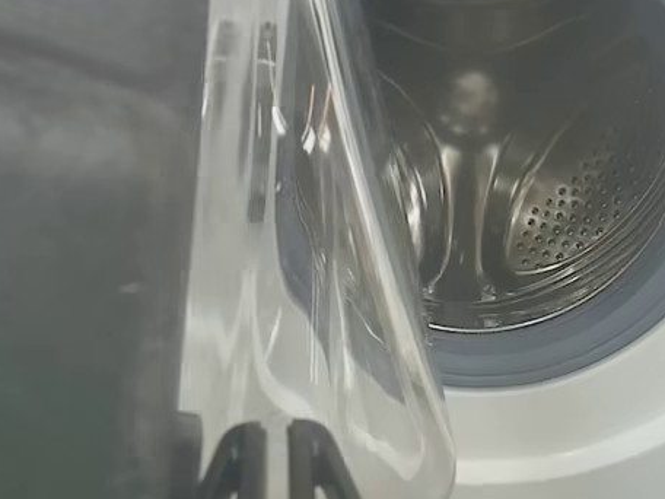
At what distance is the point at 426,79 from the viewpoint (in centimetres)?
83.2

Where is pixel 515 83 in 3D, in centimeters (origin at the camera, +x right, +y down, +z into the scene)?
(19.5, -17.4, 81.9)

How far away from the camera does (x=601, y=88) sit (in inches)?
31.73

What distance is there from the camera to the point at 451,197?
868mm

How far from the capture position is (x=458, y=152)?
2.797ft

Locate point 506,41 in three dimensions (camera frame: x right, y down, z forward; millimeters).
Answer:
(180, -212, 797)

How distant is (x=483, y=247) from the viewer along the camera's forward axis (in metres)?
0.884

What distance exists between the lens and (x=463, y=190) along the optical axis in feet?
2.838

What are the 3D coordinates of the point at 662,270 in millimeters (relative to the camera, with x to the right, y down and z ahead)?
(230, 16, 515)

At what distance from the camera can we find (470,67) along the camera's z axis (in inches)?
32.35

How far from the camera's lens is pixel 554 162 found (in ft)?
2.758

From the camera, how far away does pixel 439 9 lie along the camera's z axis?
789mm
